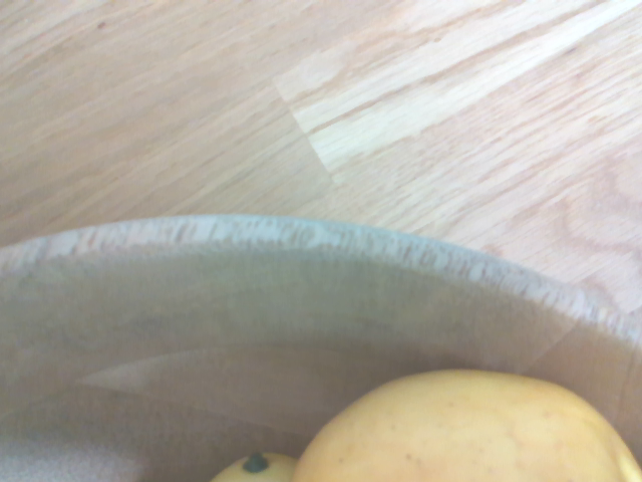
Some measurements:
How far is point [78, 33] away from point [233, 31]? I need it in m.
0.062
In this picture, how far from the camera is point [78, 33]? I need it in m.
0.245
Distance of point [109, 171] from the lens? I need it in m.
0.239
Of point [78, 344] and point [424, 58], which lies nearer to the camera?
point [78, 344]
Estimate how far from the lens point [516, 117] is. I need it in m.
0.238
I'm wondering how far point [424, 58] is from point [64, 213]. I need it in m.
0.153
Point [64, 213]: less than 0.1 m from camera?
no
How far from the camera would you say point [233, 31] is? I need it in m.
0.244
